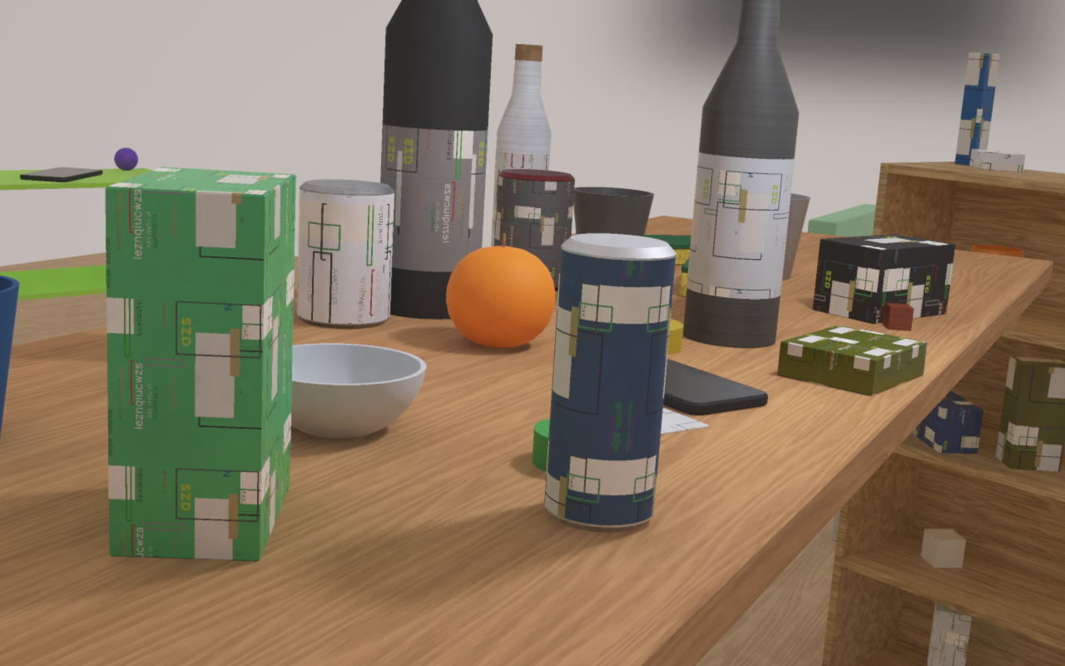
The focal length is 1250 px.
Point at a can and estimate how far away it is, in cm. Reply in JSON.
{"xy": [608, 380], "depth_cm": 56.5}
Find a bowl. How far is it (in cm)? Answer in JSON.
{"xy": [351, 400], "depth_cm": 67.2}
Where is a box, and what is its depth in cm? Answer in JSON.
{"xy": [852, 360], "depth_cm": 87.5}
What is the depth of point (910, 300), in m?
1.16
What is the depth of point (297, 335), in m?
0.95
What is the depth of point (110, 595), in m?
0.49
